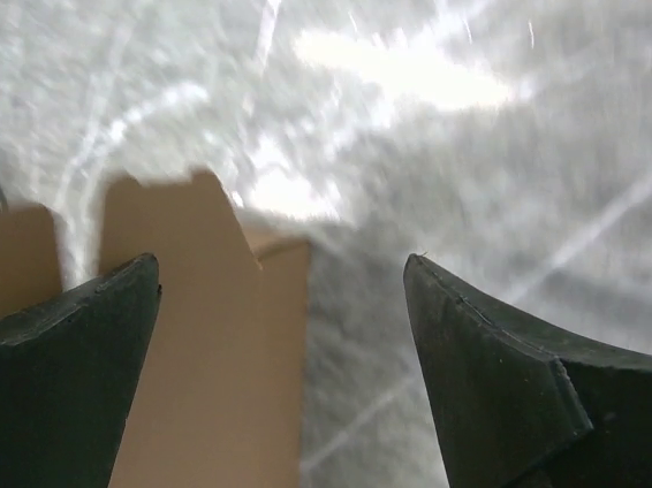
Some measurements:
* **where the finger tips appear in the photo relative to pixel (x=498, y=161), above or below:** below
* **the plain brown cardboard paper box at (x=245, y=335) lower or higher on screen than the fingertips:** lower
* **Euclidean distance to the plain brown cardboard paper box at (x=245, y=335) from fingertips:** 7.3 cm
